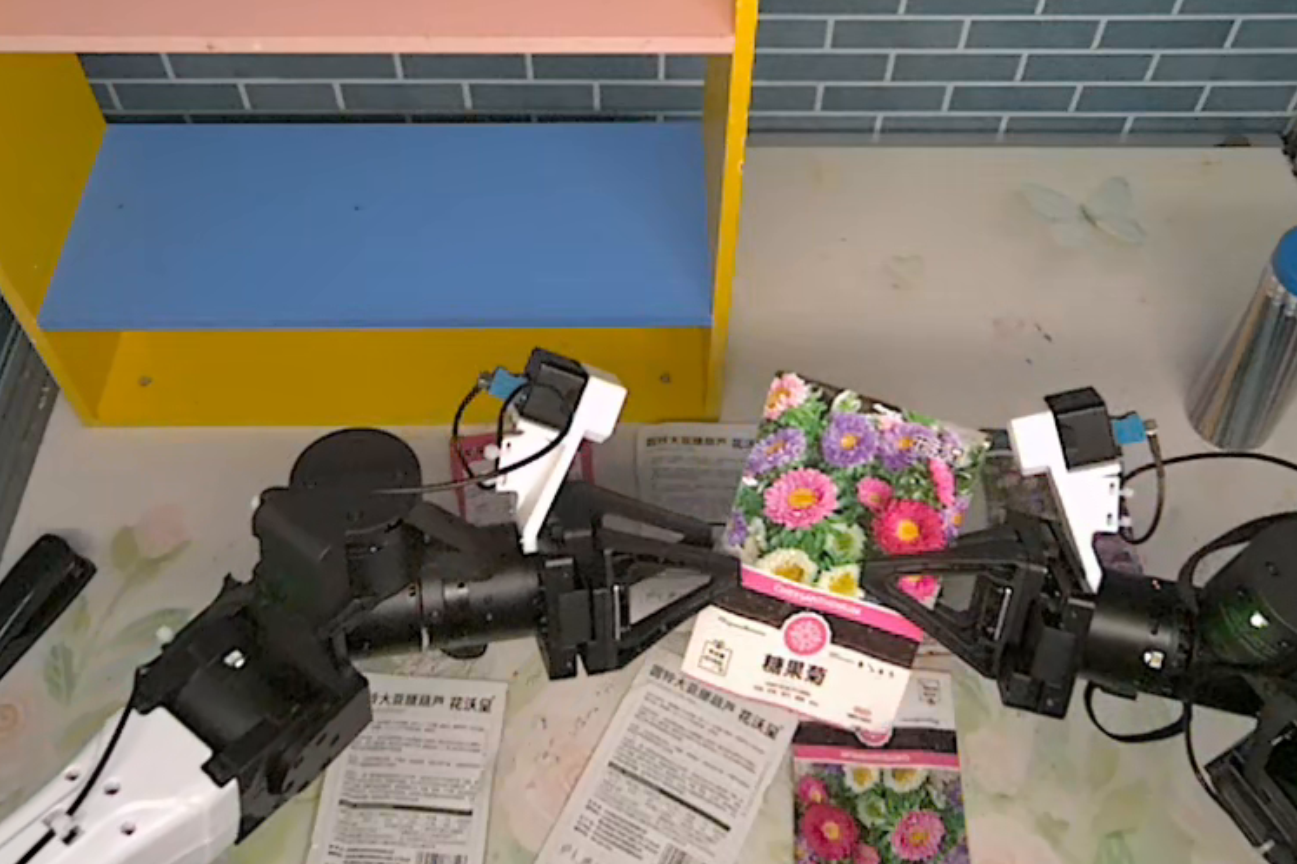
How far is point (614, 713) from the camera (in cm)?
87.9
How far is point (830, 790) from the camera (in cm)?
85.0
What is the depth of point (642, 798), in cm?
84.6
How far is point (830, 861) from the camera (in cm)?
82.1
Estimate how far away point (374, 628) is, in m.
0.60
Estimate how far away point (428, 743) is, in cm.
86.9
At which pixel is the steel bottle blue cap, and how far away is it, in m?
(1290, 319), 0.901 m
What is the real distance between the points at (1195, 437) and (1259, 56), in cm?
40.1
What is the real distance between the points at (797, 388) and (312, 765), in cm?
28.5
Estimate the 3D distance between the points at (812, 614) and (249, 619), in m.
0.28
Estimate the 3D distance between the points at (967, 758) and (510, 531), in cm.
42.4
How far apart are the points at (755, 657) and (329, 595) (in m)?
0.23
